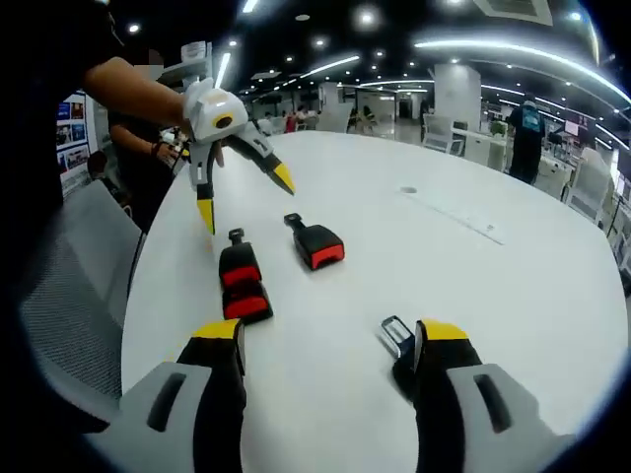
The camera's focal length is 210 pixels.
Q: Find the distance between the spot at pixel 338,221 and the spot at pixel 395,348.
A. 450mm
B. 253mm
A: B
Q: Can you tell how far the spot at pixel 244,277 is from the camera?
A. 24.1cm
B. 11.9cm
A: A
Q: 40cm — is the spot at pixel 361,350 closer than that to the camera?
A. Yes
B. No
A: A
